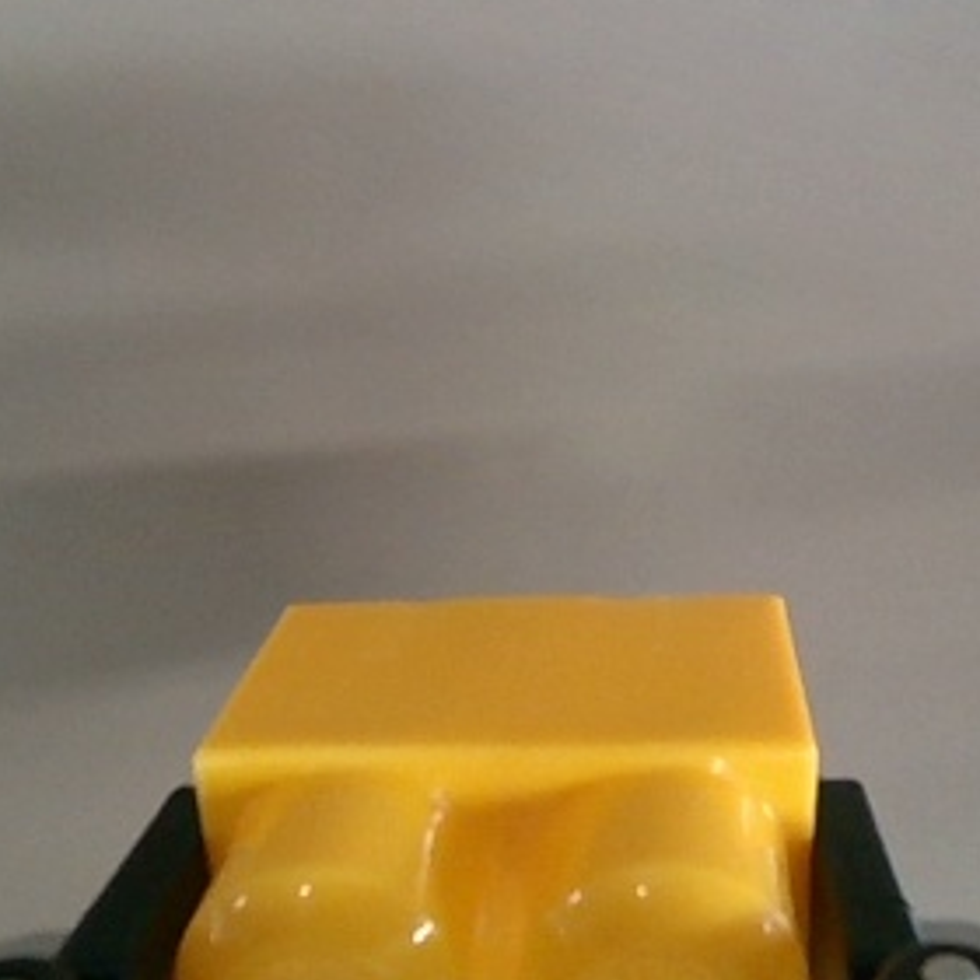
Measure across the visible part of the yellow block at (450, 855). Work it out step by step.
Actual size ≈ 5.9 cm
Edges: (212, 860), (807, 848)
Size in the image = √((807 - 212)² + (860 - 848)²) = 595 px
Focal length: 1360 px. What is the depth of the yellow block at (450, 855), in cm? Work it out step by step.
Distance from the camera = focal length · actual size / size in the image = 1360 · 5.9 / 595 = 13.5 cm
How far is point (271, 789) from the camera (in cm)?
13.6
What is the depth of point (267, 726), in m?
0.142
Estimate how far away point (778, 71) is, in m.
0.280
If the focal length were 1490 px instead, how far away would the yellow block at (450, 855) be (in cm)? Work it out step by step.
Distance from the camera = focal length · actual size / size in the image = 1490 · 5.9 / 595 = 14.8 cm
